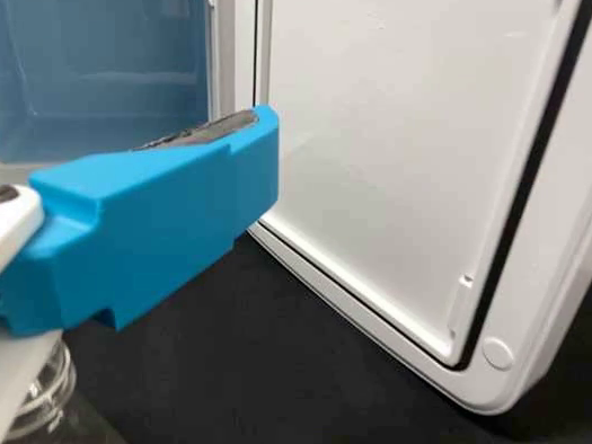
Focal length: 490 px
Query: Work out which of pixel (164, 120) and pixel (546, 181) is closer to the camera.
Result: Of pixel (164, 120) and pixel (546, 181), the shallower in depth is pixel (546, 181).
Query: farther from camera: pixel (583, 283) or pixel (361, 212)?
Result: Ranking pixel (583, 283) and pixel (361, 212) by depth, the farther comes out as pixel (361, 212).
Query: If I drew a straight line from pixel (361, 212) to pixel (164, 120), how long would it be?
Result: Between pixel (361, 212) and pixel (164, 120), the distance is 363 millimetres.
